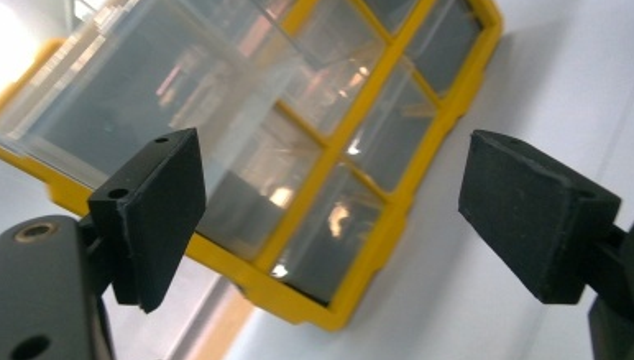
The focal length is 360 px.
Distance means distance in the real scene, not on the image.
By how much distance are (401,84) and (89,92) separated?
254 millimetres

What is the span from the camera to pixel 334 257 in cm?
33.1

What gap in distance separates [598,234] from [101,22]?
251 millimetres

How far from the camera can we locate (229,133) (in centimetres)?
26.1

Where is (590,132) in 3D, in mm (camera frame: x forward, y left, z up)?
(287, -217, 38)

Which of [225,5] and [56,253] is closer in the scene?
[56,253]

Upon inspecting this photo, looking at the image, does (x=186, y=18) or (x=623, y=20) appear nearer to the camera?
(x=186, y=18)

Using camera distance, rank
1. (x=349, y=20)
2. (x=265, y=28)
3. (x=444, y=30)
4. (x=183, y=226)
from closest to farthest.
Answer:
(x=183, y=226)
(x=265, y=28)
(x=349, y=20)
(x=444, y=30)

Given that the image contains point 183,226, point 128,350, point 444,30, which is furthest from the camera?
point 128,350

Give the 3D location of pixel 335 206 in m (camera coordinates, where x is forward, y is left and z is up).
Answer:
(0.323, -0.017, -0.024)

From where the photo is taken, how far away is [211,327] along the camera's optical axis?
1599 mm

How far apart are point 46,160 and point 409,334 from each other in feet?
0.933

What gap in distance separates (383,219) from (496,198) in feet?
0.858

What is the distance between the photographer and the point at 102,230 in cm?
7.2

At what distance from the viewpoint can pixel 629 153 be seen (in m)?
0.258

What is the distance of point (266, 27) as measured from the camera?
27.2 centimetres

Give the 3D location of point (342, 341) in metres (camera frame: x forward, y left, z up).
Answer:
(0.333, -0.024, -0.151)

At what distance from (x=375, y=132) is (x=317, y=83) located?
7.0 centimetres

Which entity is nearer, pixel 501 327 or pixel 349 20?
pixel 501 327

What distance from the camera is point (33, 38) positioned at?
5.119ft

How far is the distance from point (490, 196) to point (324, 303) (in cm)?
26.1

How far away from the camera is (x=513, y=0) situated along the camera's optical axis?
452 millimetres

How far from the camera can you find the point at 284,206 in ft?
0.972
